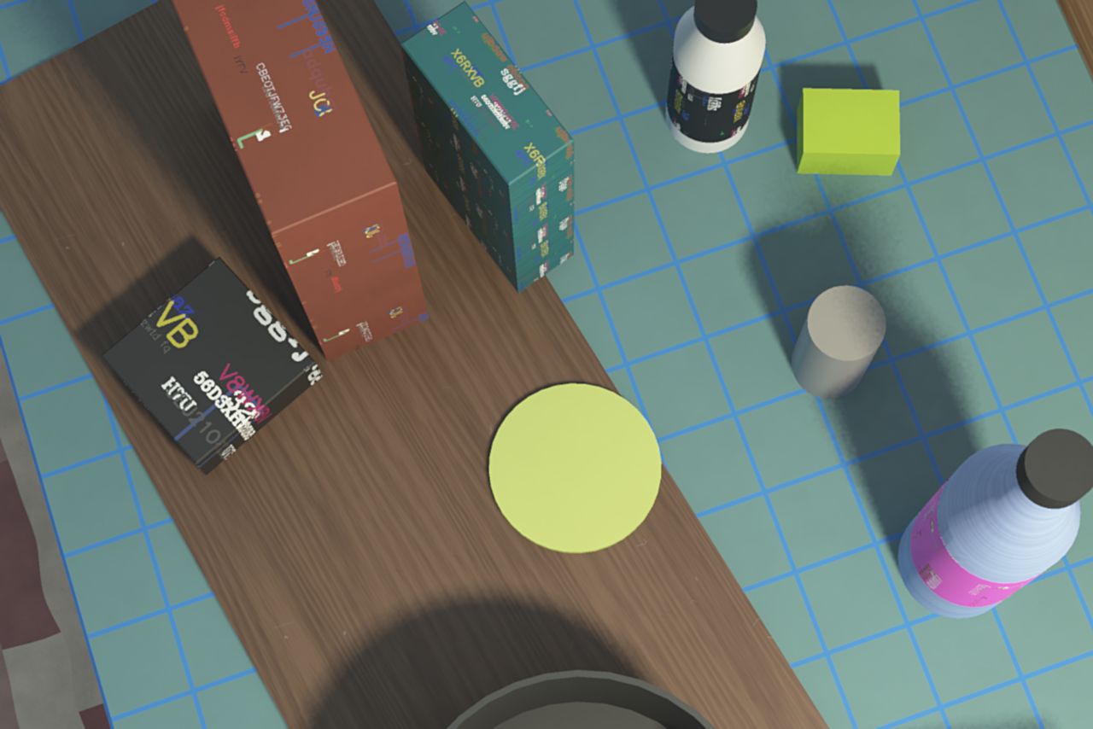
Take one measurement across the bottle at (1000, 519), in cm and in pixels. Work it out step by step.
Actual span ≈ 5.8 cm
Opposite edges: (954, 473), (1049, 567)
Span in pixels = sqrt((1049 - 954)^2 + (567 - 473)^2) = 134 px
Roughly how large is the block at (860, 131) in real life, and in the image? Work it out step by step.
Actual span ≈ 5.4 cm
Opposite edges: (797, 130), (899, 133)
Span in pixels = sqrt((899 - 797)^2 + (133 - 130)^2) = 102 px
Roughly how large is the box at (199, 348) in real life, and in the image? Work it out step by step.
Actual span ≈ 8.1 cm
Opposite edges: (162, 305), (264, 424)
Span in pixels = sqrt((264 - 162)^2 + (424 - 305)^2) = 157 px
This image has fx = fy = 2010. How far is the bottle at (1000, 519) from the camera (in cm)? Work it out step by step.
Depth = focal length * actual span / span in pixels = 2010 * 5.8 / 134 = 87.0 cm
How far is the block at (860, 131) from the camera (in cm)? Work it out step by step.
Depth = focal length * actual span / span in pixels = 2010 * 5.4 / 102 = 106.4 cm
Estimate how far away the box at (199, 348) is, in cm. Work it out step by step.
Depth = focal length * actual span / span in pixels = 2010 * 8.1 / 157 = 103.7 cm
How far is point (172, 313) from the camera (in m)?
1.042
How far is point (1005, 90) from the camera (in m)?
1.103
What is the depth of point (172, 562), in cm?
104.0
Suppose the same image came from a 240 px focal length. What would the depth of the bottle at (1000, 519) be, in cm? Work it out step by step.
Depth = focal length * actual span / span in pixels = 240 * 5.8 / 134 = 10.4 cm
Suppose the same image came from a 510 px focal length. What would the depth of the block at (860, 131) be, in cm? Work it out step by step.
Depth = focal length * actual span / span in pixels = 510 * 5.4 / 102 = 27.0 cm
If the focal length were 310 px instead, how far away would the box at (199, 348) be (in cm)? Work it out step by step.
Depth = focal length * actual span / span in pixels = 310 * 8.1 / 157 = 16.0 cm
